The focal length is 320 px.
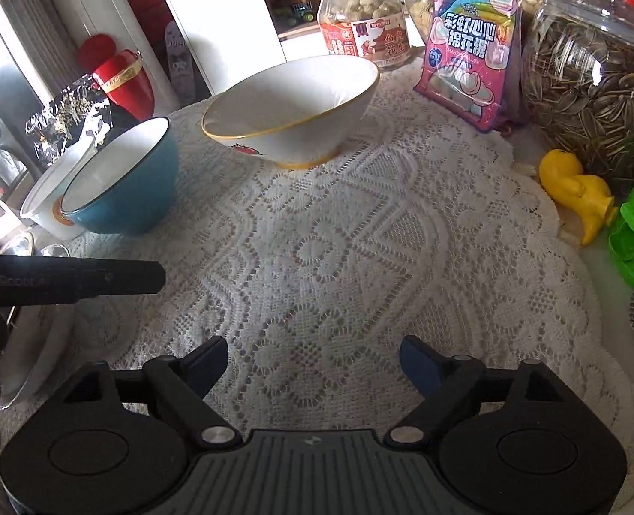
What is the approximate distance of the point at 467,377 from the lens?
0.076 metres

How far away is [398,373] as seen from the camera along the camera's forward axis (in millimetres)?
151

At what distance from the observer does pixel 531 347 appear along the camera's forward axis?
0.133 metres

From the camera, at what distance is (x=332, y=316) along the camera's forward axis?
18.0 cm

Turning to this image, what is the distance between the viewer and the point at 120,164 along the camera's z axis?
0.303 metres

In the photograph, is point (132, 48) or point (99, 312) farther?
point (132, 48)

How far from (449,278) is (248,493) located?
0.162 m

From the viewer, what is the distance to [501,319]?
0.149m

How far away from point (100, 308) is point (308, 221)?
201 mm

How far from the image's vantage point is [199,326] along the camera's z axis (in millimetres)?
199

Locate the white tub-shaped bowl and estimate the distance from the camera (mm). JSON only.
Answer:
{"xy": [51, 199], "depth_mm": 269}

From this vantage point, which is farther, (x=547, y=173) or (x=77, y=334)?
(x=77, y=334)

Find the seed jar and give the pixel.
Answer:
(591,79)

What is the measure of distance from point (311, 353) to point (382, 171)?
6.03 inches

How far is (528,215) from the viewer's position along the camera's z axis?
0.178m

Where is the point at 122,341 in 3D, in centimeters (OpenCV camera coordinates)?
(-15.0, 6.4, 20.8)

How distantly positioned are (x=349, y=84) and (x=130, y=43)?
62.31 inches

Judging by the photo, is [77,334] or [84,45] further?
[84,45]

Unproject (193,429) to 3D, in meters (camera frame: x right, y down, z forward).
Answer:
(-0.025, 0.035, 0.056)
